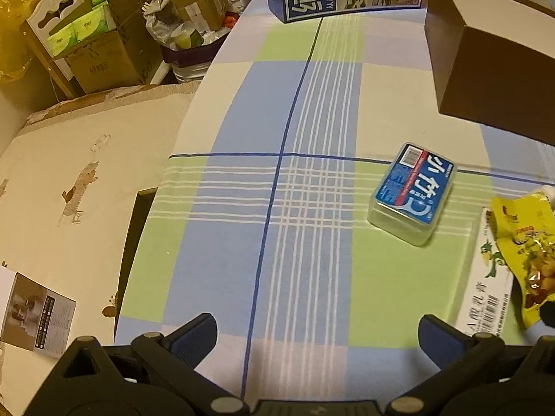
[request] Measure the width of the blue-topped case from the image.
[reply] 5.4 cm
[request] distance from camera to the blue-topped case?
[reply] 23.4 cm
